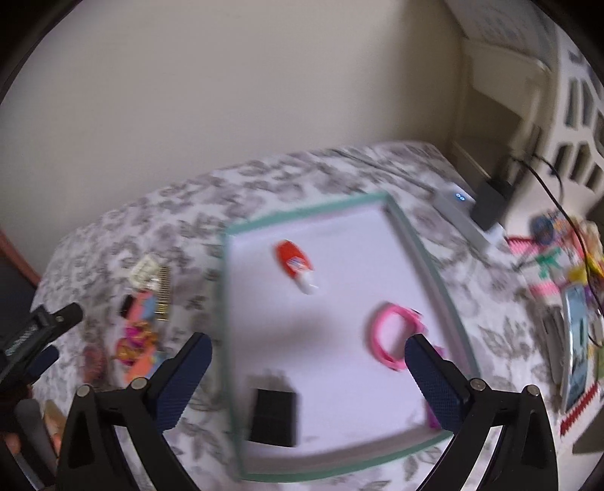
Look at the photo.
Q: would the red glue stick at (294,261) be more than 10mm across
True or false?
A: true
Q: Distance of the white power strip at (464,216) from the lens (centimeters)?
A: 26.1cm
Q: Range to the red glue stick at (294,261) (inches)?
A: 10.3in
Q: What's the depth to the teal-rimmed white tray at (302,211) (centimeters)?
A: 30.1cm
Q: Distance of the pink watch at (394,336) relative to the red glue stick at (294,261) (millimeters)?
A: 135mm
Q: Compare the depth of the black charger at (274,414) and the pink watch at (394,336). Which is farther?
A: the pink watch
